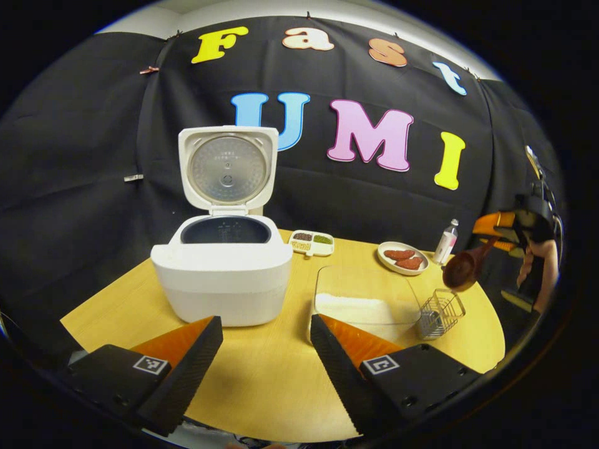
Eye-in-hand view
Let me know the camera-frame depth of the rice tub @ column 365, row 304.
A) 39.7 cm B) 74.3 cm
A)
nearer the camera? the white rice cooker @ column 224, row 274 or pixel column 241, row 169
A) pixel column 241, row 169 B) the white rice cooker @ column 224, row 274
B)
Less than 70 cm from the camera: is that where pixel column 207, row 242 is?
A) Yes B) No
A)
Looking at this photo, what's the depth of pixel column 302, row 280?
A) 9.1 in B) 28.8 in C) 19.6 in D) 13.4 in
C)
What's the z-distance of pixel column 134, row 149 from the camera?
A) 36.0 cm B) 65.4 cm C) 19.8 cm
B)
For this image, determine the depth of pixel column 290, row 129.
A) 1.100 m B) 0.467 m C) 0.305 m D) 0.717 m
D)
